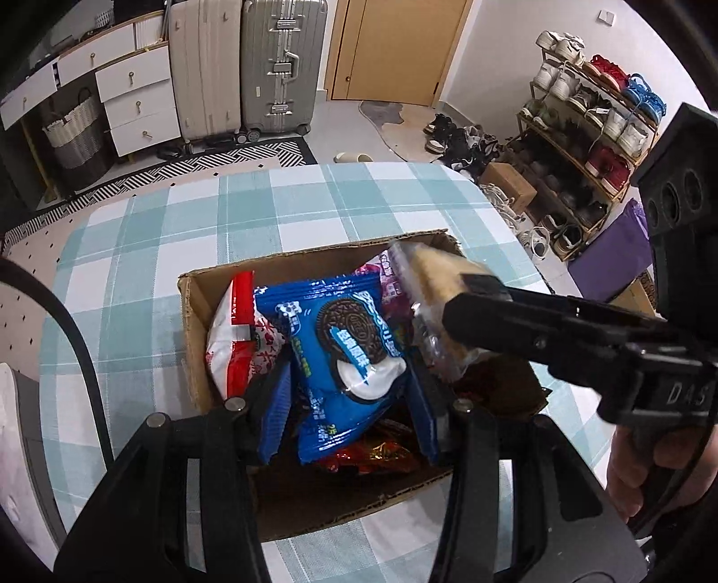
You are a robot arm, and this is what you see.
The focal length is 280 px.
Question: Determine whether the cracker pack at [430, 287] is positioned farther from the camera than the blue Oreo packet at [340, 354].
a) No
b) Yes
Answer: b) Yes

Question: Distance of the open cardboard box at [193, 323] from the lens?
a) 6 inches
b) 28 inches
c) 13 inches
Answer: a) 6 inches

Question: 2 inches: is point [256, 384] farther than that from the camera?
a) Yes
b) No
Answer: a) Yes

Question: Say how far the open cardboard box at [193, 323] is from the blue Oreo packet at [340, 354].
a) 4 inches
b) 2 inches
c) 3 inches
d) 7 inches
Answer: a) 4 inches

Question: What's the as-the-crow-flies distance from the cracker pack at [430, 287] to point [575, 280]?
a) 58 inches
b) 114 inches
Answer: a) 58 inches

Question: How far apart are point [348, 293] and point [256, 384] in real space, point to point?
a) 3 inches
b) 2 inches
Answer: b) 2 inches

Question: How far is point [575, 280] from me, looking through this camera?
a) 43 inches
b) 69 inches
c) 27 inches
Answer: a) 43 inches

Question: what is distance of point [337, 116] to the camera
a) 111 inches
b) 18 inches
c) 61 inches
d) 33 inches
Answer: c) 61 inches

